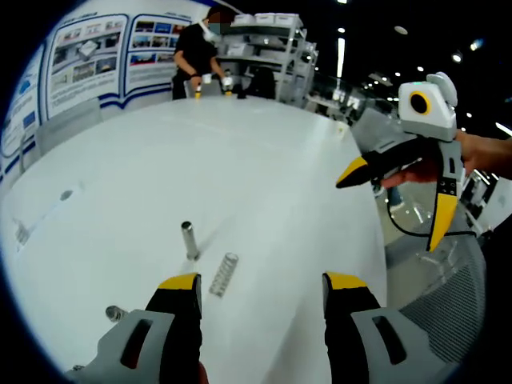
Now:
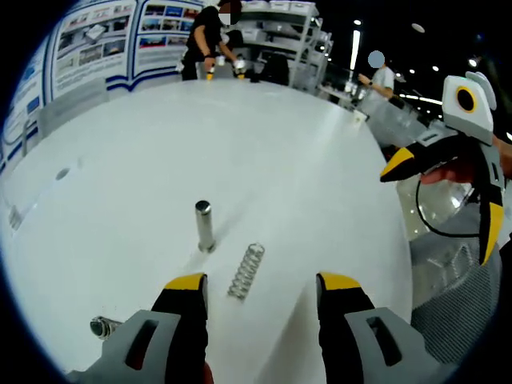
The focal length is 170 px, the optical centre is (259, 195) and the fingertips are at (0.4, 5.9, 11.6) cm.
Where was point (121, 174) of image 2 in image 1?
[118, 195]
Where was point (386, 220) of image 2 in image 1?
[360, 225]
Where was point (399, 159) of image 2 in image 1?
[353, 167]
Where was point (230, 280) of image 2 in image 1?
[211, 281]
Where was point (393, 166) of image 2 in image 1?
[346, 174]
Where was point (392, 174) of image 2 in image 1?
[346, 181]
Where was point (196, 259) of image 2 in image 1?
[186, 266]
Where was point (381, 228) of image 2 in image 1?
[354, 233]
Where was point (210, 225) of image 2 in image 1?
[194, 239]
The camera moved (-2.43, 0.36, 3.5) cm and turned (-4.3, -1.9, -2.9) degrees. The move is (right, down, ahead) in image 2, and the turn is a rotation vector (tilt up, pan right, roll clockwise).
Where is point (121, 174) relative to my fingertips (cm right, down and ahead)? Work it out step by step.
In image 1: (118, 195)
Lens distortion: too large to triangulate
Depth ~ 19.2 cm
Right of the camera ~ -20.8 cm
Down from the camera ~ -3.3 cm
Offset = (right, down, depth) - fingertips = (-20.8, -3.3, 19.2) - (0.4, 5.9, 11.6) = (-21.2, -9.2, 7.6) cm
Between the fingers? no
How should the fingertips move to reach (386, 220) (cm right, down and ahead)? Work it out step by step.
In image 1: (360, 225)
Lens distortion: too large to triangulate
Depth ~ 23.4 cm
Right of the camera ~ 22.1 cm
Down from the camera ~ 4.3 cm
Offset = (right, down, depth) - fingertips = (22.1, 4.3, 23.4) - (0.4, 5.9, 11.6) = (21.7, -1.6, 11.8) cm
Between the fingers? no
